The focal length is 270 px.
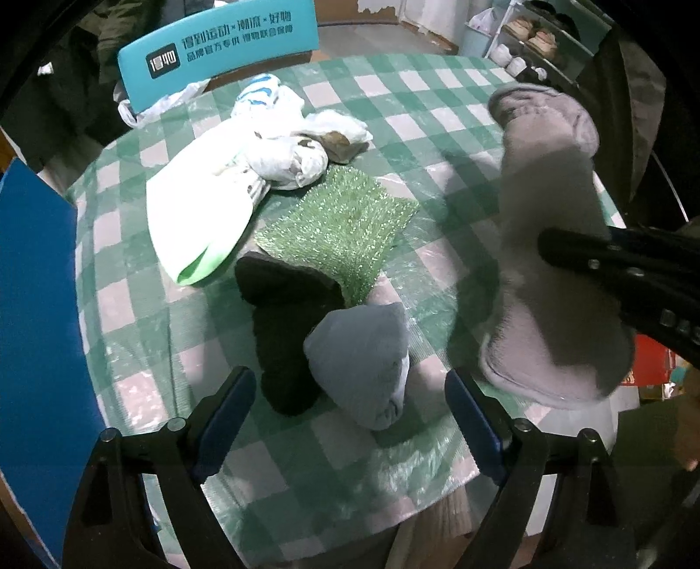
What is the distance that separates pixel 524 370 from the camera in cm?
11.2

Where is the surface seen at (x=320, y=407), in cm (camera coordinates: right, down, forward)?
(-1.6, 6.6, 14.6)

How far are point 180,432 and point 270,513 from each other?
10.5 centimetres

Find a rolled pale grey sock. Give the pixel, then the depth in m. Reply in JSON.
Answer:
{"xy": [362, 359], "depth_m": 0.116}

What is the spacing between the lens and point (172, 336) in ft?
0.475

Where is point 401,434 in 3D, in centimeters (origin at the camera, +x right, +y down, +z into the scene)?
(3.1, 8.3, 14.2)

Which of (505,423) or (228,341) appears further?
(228,341)

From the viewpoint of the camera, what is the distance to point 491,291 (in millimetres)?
182

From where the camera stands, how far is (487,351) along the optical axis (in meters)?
0.123

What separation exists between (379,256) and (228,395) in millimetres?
129

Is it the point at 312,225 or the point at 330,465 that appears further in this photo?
the point at 312,225

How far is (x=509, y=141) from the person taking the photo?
0.380 ft

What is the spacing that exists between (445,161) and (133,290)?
28.1 cm

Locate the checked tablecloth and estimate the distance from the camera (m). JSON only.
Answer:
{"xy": [437, 114], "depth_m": 0.232}

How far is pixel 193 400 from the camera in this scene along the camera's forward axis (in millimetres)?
136

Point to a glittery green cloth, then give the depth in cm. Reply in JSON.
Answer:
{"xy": [337, 228], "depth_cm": 17.2}

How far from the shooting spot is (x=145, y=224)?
0.161 m

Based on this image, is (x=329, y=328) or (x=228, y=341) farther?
(x=228, y=341)

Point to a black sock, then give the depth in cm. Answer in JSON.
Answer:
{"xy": [285, 324], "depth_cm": 13.8}

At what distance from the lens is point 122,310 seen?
13.8 cm

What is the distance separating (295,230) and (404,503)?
18.3 cm
